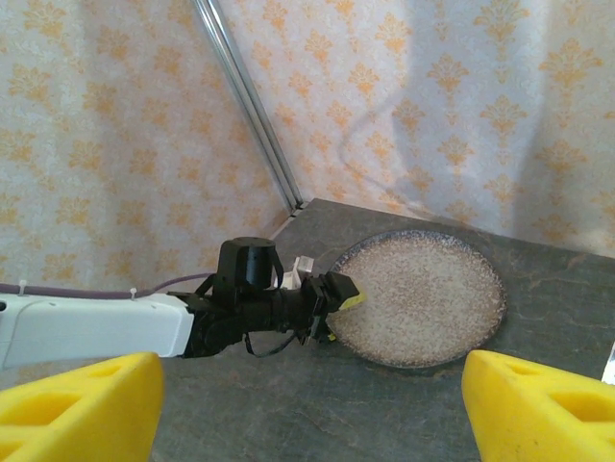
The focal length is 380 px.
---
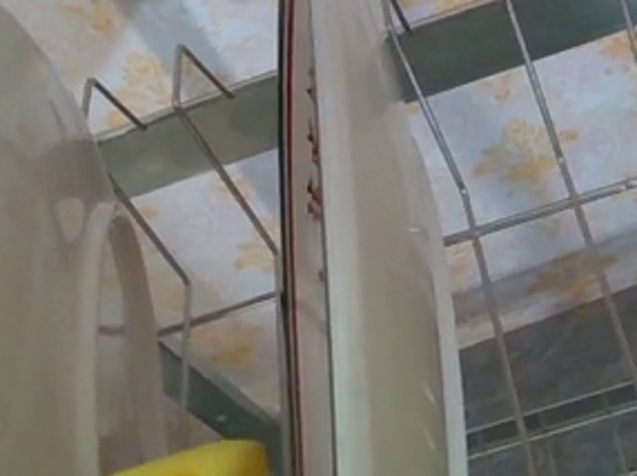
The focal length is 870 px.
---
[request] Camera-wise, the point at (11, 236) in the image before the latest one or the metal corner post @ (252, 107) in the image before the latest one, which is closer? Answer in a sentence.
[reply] It looks like the point at (11, 236) in the image before the latest one is nearer.
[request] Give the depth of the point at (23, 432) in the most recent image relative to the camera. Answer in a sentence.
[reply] Its depth is about 12.2 cm.
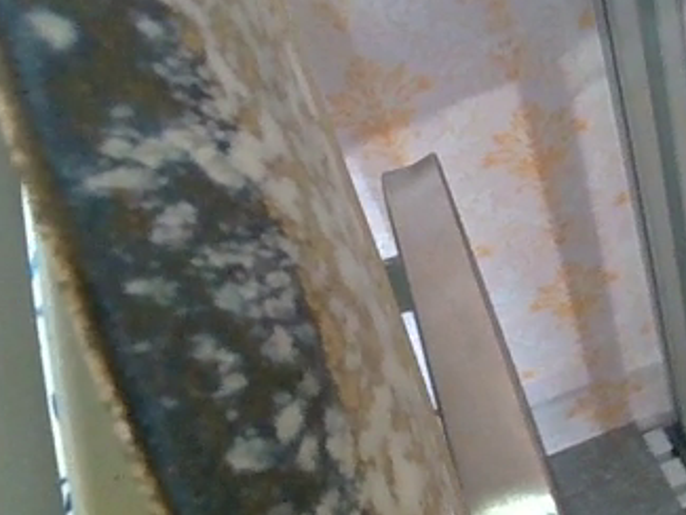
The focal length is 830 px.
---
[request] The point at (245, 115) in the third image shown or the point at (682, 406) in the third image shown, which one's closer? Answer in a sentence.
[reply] The point at (245, 115) in the third image shown is nearer the lens.
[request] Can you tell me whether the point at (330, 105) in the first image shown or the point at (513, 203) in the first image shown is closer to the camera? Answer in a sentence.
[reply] The point at (513, 203) in the first image shown is in front.
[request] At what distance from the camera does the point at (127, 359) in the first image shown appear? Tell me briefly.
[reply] About 8.4 cm from the camera.
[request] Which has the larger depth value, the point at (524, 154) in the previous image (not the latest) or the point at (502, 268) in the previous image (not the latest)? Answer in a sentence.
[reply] The more distant is the point at (502, 268) in the previous image (not the latest).
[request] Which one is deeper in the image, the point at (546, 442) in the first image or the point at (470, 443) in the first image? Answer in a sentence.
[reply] I'd go with the point at (470, 443) in the first image.
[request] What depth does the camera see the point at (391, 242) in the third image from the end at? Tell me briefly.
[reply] Somewhere near 66.0 cm.
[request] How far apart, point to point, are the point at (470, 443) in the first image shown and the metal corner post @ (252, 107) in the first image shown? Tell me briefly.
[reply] Around 69.4 cm, point to point.
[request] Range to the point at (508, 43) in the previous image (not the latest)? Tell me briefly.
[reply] About 25.0 cm.
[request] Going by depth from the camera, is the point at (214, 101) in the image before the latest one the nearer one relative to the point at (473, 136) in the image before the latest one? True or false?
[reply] True
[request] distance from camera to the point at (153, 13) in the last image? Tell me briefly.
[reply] About 5.1 cm from the camera.
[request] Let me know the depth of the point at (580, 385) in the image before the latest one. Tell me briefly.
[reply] Around 51.8 cm.
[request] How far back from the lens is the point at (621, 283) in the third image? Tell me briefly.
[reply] Estimated at 53.0 cm.
